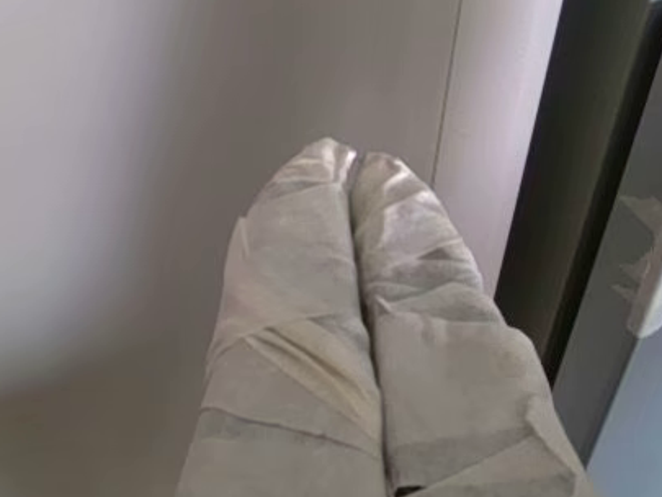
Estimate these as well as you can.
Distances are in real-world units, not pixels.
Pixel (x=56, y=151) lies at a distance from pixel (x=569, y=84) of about 320 millimetres.
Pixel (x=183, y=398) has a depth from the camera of 596 millimetres.
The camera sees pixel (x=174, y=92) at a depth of 456 millimetres.
